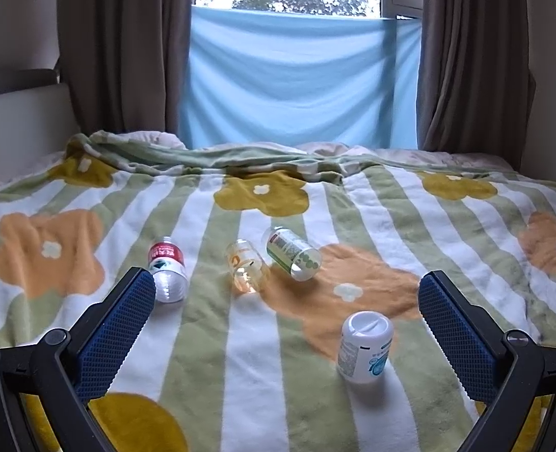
(1) What's the depth to the striped floral blanket at x=237, y=354?
Solution: 15.1 in
(2) Tell me the distance from the viewpoint to the small orange-tinted container at x=246, y=266.
Solution: 19.4 in
(3) Estimate the true distance between the red-labelled bottle at x=167, y=270 and the small orange-tinted container at x=246, y=266.
Solution: 4.9 in
